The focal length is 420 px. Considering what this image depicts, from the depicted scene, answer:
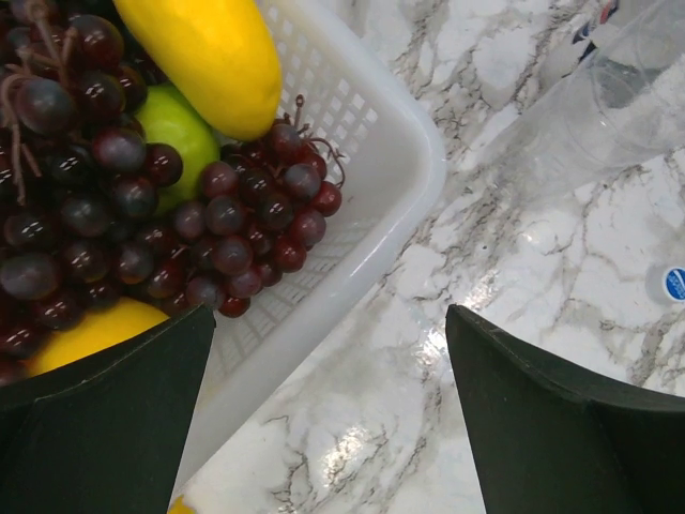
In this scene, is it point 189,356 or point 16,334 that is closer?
point 189,356

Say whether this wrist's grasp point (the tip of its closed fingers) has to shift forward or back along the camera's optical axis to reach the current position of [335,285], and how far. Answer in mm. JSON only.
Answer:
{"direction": "forward", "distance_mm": 35}

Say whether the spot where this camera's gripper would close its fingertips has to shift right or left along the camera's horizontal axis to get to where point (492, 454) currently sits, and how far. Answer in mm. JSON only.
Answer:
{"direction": "right", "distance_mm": 43}

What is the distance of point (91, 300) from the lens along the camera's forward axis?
0.631 ft

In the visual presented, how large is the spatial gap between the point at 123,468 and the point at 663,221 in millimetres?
411

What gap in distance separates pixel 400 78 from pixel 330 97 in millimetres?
121

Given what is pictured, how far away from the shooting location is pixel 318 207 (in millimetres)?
230

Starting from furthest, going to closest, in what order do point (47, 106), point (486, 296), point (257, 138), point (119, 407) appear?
point (486, 296)
point (257, 138)
point (47, 106)
point (119, 407)

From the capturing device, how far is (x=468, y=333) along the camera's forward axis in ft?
0.410

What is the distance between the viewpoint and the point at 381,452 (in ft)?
0.918

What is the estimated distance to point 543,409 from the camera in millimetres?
77

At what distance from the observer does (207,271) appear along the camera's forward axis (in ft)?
0.723

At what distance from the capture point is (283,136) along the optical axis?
22.8 centimetres

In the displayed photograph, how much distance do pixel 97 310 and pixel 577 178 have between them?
27.4 centimetres

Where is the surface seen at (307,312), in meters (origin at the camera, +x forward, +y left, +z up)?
(0.180, 0.016, -0.021)

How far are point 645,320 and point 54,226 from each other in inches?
15.65

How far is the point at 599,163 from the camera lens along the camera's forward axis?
0.226 metres

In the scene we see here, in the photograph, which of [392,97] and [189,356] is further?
[392,97]

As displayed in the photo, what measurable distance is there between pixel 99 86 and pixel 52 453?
153 millimetres

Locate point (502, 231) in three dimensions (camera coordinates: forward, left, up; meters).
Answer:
(0.318, -0.120, 0.023)

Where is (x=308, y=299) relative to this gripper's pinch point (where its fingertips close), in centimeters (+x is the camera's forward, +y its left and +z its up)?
(3.4, 1.0, 0.3)

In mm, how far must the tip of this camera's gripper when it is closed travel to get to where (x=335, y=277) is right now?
38

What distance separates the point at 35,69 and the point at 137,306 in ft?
0.373

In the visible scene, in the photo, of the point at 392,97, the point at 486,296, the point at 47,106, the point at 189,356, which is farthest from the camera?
the point at 486,296

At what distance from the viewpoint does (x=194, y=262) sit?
220 millimetres

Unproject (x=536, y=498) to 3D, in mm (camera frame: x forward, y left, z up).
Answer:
(81, -37, -46)

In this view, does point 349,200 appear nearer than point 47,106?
No
